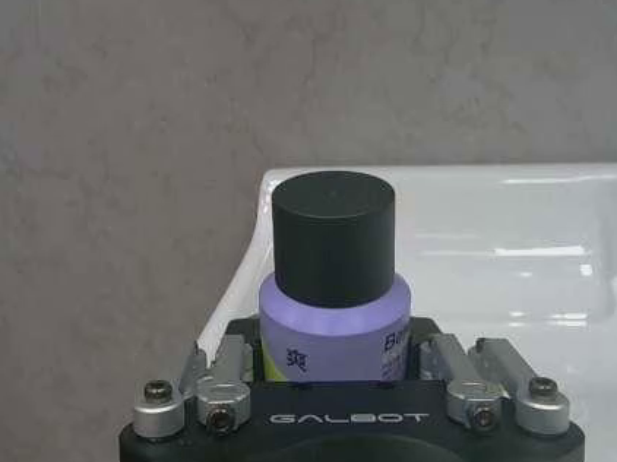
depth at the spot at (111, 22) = 37.7 cm
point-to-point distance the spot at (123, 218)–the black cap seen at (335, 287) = 31.4 cm
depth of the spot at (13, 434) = 54.9 cm
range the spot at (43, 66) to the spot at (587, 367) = 39.2 cm
